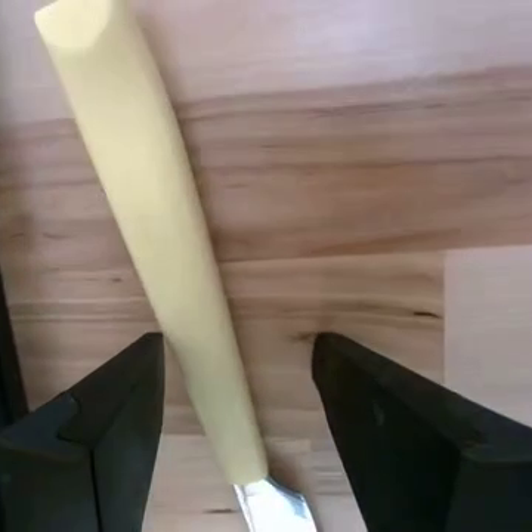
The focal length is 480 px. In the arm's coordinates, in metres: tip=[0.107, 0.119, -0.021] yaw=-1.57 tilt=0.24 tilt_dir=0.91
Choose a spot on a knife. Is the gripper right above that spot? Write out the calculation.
Knife: at (158, 251)
Where the gripper would land: (248, 354)
Offset right in the picture ~ -0.019 m
Offset up in the picture ~ 0.024 m
Picture right, in the arm's axes = (cos(yaw), sin(yaw)) = (cos(-1.57), sin(-1.57)) = (0.001, -1.000)
Picture up, in the arm's axes = (-sin(yaw), cos(yaw)) = (1.000, 0.001)
Move = offset right * picture right + offset up * picture up = -0.019 * (0.001, -1.000) + 0.024 * (1.000, 0.001) = (0.024, 0.019) m
Target = tip + move = (0.107, 0.119) + (0.024, 0.019) = (0.131, 0.138) m
Length of the move = sqrt(0.024**2 + 0.019**2) = 0.031 m
Lined up (within 0.02 m)? 0.031 >= 0.02, so no
